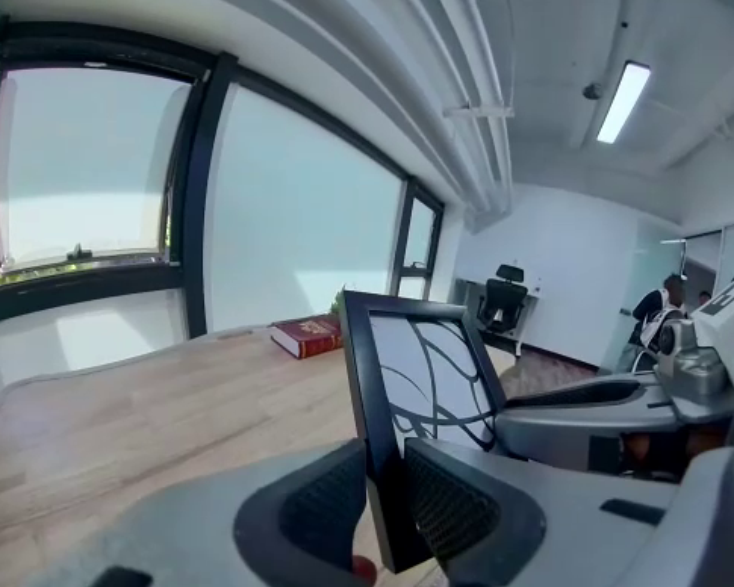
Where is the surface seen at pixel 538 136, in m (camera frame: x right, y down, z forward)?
(2.502, -2.486, 2.667)

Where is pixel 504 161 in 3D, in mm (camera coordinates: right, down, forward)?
(1116, -1146, 1629)

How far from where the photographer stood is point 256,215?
104.7 centimetres

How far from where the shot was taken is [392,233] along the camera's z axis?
207.0 cm

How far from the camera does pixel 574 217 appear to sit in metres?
2.548

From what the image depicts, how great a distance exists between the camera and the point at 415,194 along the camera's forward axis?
2.098 metres

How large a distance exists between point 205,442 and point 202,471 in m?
0.054

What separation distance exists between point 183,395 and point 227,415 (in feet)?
0.381

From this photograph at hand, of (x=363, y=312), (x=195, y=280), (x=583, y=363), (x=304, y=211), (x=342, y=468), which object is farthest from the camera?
(x=583, y=363)

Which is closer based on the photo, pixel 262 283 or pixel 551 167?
pixel 262 283

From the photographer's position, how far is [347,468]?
77 mm

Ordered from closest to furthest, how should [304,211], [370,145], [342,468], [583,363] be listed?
1. [342,468]
2. [304,211]
3. [370,145]
4. [583,363]

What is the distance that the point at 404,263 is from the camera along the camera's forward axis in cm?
235.3

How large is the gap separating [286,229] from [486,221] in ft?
10.193

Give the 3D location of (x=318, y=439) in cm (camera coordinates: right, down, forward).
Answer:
(-7.9, 22.4, 30.8)

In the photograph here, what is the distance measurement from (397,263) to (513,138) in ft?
10.049

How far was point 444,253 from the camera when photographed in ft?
9.033

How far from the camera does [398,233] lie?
6.787ft

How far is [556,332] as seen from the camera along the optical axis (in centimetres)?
270.3

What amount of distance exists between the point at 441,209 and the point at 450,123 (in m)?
1.353

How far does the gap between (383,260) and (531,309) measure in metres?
2.477

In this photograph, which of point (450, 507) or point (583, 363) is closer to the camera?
point (450, 507)

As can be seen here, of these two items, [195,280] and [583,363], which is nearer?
[195,280]
